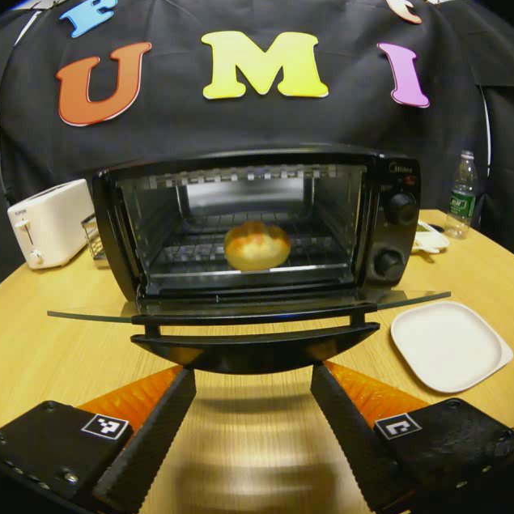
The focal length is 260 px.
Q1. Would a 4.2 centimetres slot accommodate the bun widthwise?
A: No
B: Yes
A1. A

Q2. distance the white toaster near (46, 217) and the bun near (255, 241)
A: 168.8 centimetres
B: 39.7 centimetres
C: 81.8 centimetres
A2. B

